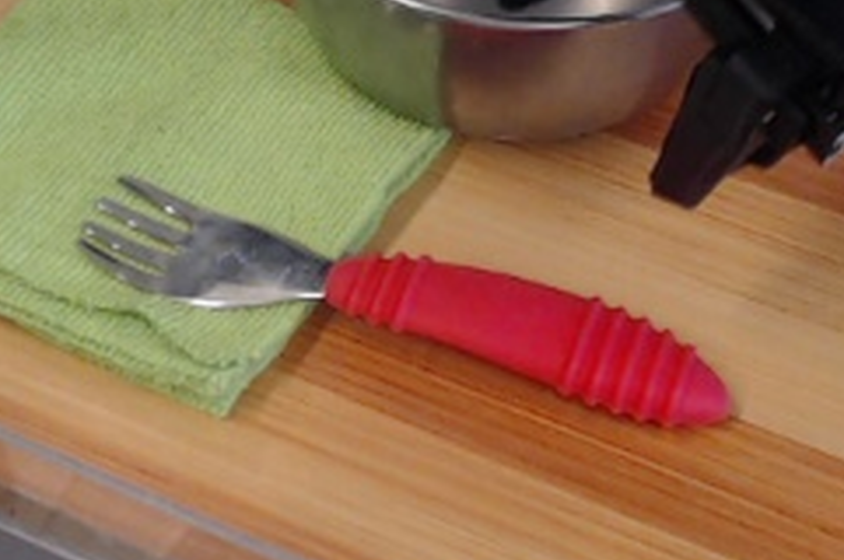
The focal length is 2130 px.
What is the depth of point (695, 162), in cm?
39.3
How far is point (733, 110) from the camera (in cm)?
37.4
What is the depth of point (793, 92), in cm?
37.3
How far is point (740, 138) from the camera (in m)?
0.378
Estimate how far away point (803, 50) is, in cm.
36.8
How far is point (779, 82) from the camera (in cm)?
36.8
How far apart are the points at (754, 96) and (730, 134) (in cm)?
1.3
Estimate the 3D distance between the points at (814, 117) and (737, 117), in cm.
1.3
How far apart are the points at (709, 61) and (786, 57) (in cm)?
1.4
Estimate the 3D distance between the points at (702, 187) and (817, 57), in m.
0.041
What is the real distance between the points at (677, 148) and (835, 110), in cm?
3.7
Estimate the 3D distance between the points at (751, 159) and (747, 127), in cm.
4.3
